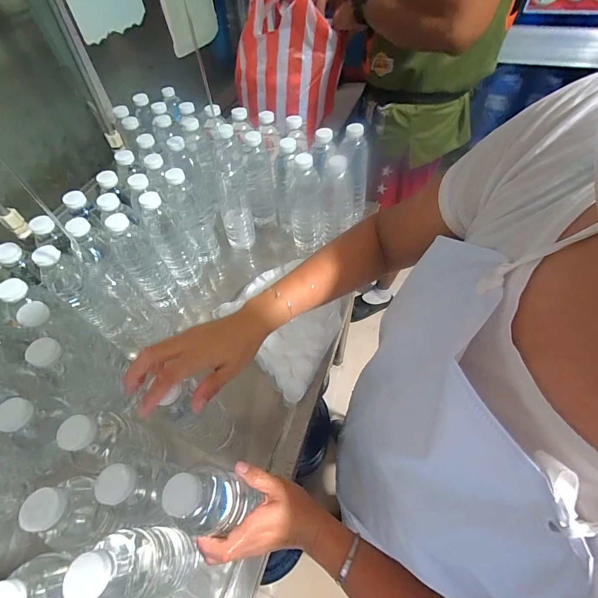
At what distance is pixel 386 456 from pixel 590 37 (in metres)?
1.614

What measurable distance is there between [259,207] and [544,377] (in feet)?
2.080

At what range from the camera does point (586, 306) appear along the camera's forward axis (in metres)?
0.175

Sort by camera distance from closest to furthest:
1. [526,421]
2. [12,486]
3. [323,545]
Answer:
[526,421]
[323,545]
[12,486]

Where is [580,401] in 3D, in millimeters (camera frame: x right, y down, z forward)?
(145, 53, 166)

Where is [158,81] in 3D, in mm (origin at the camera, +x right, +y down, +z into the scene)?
(-371, -572, 813)

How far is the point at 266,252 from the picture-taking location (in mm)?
697

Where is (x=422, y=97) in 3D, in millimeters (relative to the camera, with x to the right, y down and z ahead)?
(305, -500, 783)

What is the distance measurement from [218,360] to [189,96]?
87.5cm

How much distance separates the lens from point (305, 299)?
39.3 cm

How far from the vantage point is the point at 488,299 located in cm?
21.6

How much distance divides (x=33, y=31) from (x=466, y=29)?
2.970 ft

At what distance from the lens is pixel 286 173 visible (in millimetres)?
606

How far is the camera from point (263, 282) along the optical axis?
576 millimetres

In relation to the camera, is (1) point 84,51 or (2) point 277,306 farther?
(1) point 84,51

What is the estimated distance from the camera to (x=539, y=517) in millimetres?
169

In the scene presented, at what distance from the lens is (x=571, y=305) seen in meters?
0.181

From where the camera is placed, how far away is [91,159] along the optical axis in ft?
2.498

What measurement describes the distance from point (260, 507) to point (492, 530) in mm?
232

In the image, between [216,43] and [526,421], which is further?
[216,43]

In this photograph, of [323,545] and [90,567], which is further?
[323,545]

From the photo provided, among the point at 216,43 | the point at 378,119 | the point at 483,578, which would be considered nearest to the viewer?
the point at 483,578

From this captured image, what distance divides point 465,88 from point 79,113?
923 millimetres
